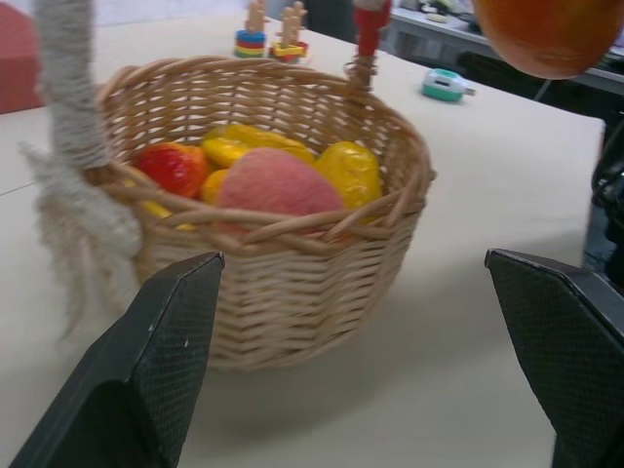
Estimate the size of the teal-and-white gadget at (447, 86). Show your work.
Physical span ≈ 8.8 cm
Edge pixels: (423, 80), (474, 93)
Apparent span = sqrt((474 - 423)^2 + (93 - 80)^2) = 53 px
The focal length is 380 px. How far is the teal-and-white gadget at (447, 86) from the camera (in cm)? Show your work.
Distance = focal length * physical span / apparent span = 380 * 8.8 / 53 = 63.1 cm
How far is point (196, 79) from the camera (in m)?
0.263
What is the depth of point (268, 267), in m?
0.156
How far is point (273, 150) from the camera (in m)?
0.211
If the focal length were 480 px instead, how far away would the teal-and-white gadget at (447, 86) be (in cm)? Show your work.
Distance = focal length * physical span / apparent span = 480 * 8.8 / 53 = 79.7 cm
